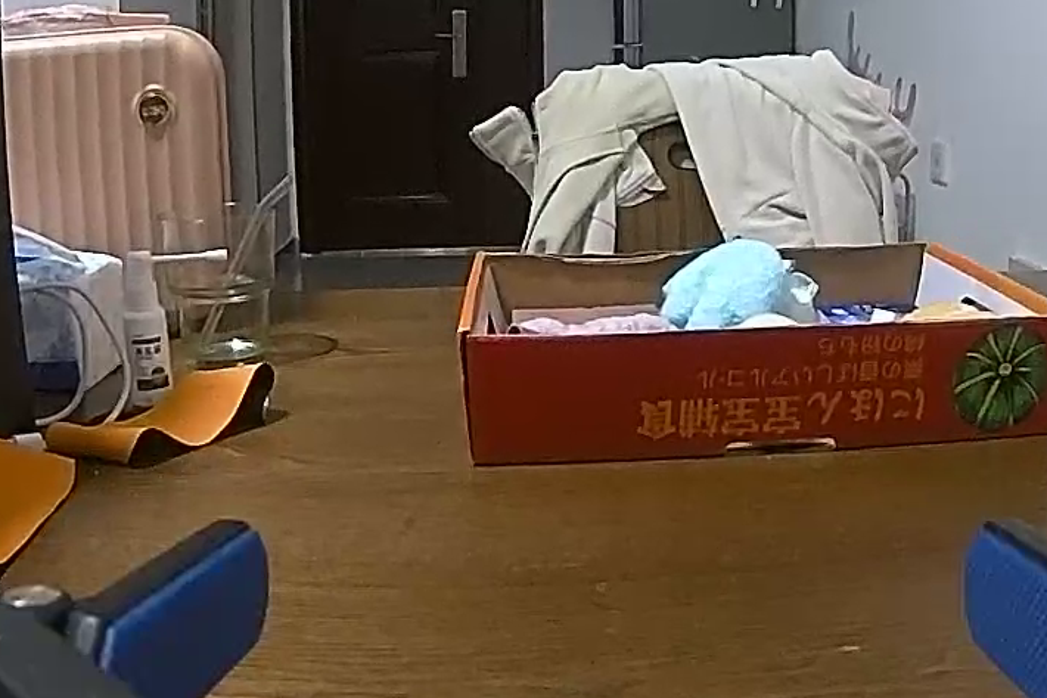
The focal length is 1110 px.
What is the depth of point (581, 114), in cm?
152.1
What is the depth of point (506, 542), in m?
0.47
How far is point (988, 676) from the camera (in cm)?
35.5
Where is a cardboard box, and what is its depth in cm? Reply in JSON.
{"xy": [915, 382], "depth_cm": 57.2}
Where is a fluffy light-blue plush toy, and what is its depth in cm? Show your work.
Position in the image: (735, 282)
Endpoints: (662, 298), (789, 270)
Size in pixels = sqrt((789 - 662)**2 + (298 - 270)**2) = 130 px
Physical size ~ 8.3 cm
Distance = focal length * physical size / size in pixels = 1110 * 8.3 / 130 = 70.9 cm
